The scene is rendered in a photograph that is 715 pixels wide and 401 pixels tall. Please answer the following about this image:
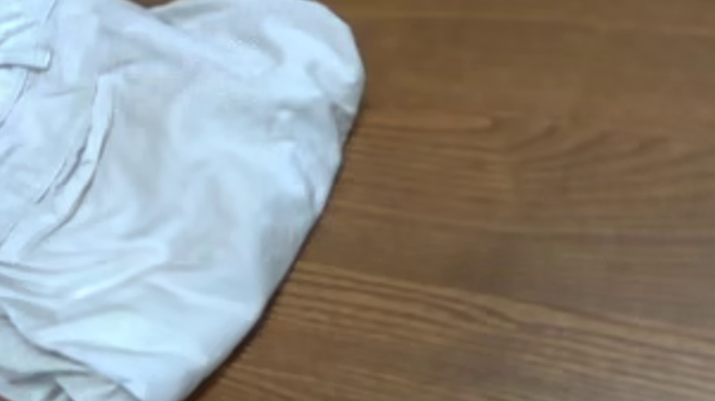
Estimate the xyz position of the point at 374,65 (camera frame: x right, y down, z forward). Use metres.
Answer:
(0.012, -0.089, 0.517)

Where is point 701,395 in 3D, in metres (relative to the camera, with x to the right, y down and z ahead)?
(0.163, 0.092, 0.350)

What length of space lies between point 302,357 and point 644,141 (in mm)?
231

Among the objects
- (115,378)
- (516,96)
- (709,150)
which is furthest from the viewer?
(516,96)

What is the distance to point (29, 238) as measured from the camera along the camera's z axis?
44.0 cm

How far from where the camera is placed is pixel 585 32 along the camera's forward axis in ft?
1.644

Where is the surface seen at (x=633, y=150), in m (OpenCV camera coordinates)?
(0.160, -0.029, 0.438)

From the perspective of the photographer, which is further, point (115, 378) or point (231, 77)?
point (231, 77)

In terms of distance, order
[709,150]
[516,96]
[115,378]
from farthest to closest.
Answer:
[516,96], [709,150], [115,378]

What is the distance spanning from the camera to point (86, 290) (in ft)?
1.348

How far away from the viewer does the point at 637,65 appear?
18.76 inches

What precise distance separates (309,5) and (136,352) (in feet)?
0.744

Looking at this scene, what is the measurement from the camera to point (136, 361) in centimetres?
37.6

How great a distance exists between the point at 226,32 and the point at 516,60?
182 millimetres

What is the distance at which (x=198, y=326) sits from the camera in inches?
15.43

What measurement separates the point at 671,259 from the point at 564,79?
14.2 centimetres

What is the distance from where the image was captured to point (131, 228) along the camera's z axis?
1.430 ft

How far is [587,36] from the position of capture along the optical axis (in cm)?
49.8

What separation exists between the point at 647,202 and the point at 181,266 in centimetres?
25.4

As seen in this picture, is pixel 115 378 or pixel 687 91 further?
pixel 687 91

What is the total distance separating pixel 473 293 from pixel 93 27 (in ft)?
0.977

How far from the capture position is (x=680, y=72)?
1.531 feet
